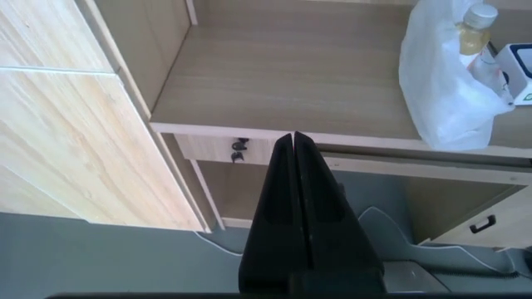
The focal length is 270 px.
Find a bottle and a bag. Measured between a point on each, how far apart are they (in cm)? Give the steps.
Bottle: pixel (480, 15), depth ≈ 41.0 cm
Bag: pixel (455, 105), depth ≈ 41.4 cm
Offset in the image plane ≈ 14.1 cm
Depth offset = 41.4 - 41.0 = 0.4 cm
Straight-line distance = √(offset in the image plane² + depth offset²) = √(14.1² + 0.4²) = 14.1 cm
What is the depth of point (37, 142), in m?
0.612
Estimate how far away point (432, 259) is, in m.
1.089
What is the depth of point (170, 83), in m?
0.582
